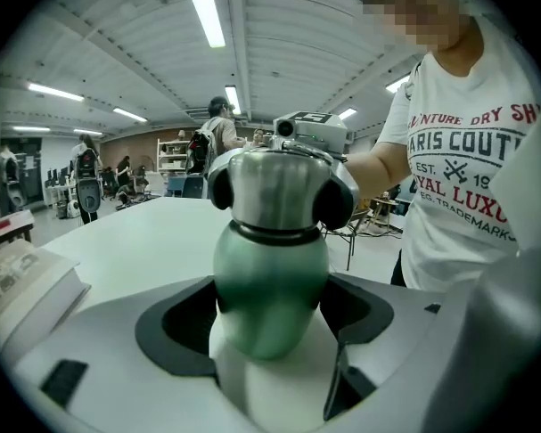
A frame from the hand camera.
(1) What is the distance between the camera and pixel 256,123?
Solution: 384 cm.
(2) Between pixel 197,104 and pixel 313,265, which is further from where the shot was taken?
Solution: Pixel 197,104.
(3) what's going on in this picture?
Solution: a gripper is around a shiny silver and green rounded object at a white table, with a person in a printed white t-shirt standing beside it and more people in the room behind.
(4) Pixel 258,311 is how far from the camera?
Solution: 8 cm.
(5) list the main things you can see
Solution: gripper, silver and green object, white table, book, people, backpacks, shelves, ceiling lights
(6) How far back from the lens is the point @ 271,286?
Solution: 7 cm.
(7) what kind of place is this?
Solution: a large indoor workspace or lab
